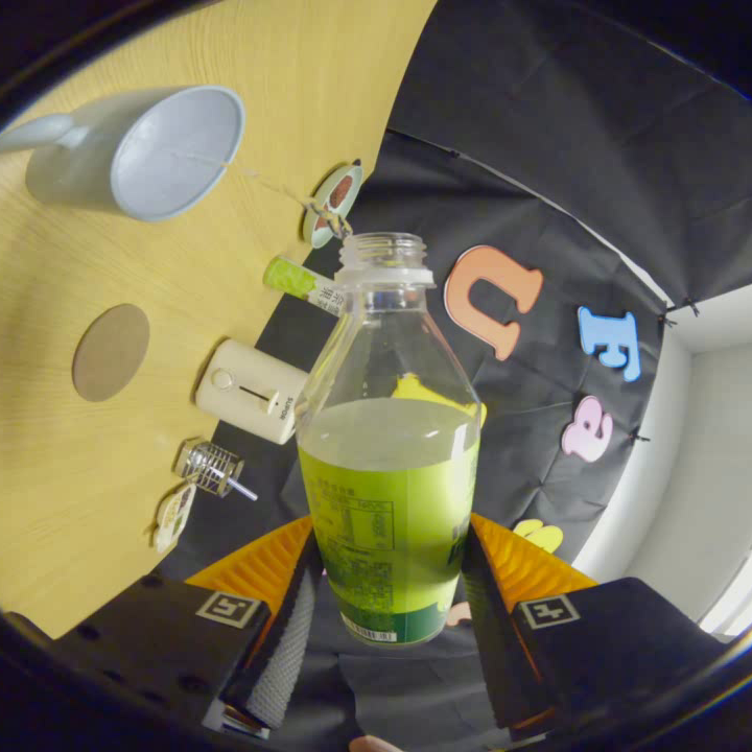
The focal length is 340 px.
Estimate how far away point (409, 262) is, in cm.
9.9
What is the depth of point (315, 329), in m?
0.789
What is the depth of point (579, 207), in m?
0.878
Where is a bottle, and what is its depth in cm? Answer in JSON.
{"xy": [390, 405], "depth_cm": 9.2}
